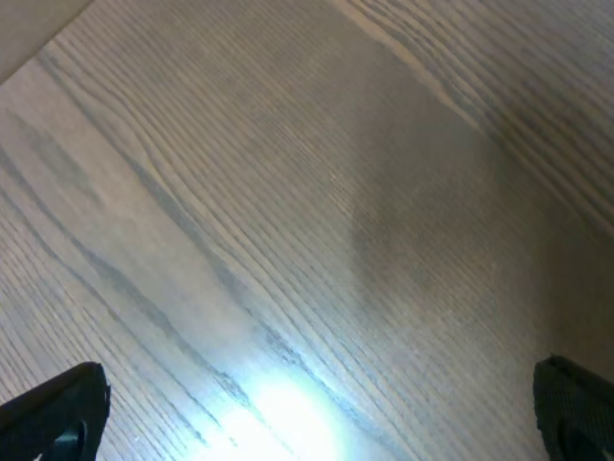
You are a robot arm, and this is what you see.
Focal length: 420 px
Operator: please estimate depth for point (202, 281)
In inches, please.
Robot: 11.2
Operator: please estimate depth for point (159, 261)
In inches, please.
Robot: 11.4
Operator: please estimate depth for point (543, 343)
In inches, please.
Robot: 9.7
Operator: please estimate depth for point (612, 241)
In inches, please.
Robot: 9.8
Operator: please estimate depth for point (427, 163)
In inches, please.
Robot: 10.8
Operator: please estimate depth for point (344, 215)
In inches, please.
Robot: 10.9
